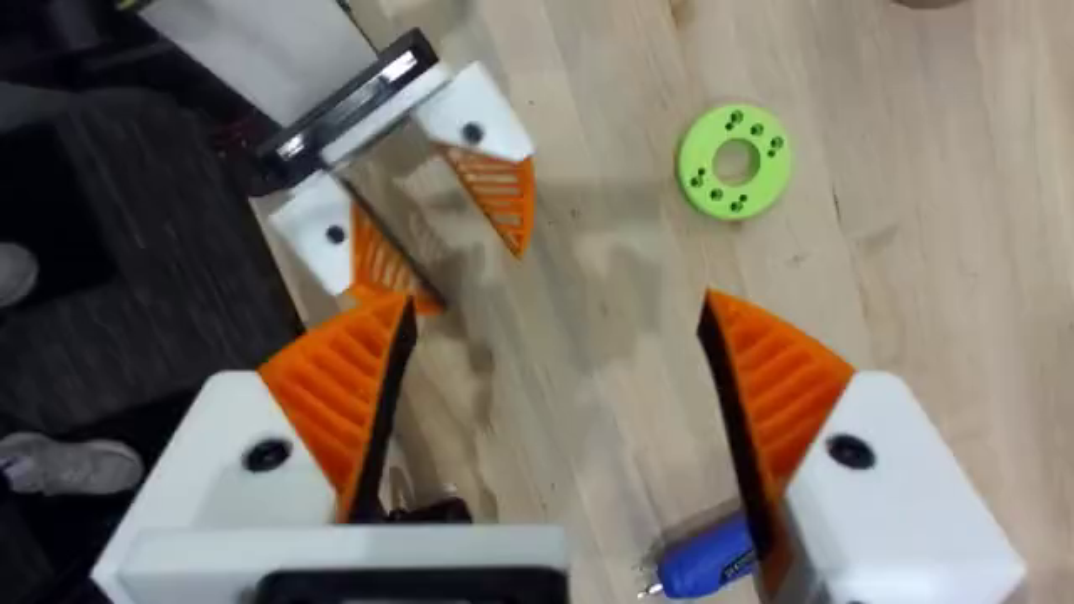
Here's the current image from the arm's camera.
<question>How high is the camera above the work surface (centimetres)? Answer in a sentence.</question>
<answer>The lens's height over the work surface is 50.3 centimetres.</answer>
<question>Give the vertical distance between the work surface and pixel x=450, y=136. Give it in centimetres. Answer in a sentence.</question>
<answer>Measured up from the work surface, pixel x=450, y=136 is at 17.9 centimetres.</answer>
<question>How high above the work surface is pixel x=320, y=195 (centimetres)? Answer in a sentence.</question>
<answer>Relative to the work surface, the height of pixel x=320, y=195 is 18.5 centimetres.</answer>
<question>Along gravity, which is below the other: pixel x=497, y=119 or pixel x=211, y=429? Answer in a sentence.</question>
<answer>Of pixel x=497, y=119 and pixel x=211, y=429, pixel x=497, y=119 is lower.</answer>
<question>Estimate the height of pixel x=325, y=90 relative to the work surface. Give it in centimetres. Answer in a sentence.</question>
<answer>Pixel x=325, y=90 is 20.4 centimetres above the work surface.</answer>
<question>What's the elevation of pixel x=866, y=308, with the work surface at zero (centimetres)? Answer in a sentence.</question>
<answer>Measured up from the work surface, pixel x=866, y=308 is at 0.0 centimetres.</answer>
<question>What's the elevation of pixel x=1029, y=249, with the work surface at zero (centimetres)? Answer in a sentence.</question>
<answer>Relative to the work surface, the height of pixel x=1029, y=249 is 0.0 centimetres.</answer>
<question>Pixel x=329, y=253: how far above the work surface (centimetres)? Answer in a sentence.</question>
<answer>Pixel x=329, y=253 is 18.8 centimetres above the work surface.</answer>
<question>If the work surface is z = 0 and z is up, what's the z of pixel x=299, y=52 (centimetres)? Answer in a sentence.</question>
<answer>Pixel x=299, y=52 is 22.6 centimetres above the work surface.</answer>
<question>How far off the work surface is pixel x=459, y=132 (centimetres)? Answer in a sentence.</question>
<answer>Measured up from the work surface, pixel x=459, y=132 is at 17.8 centimetres.</answer>
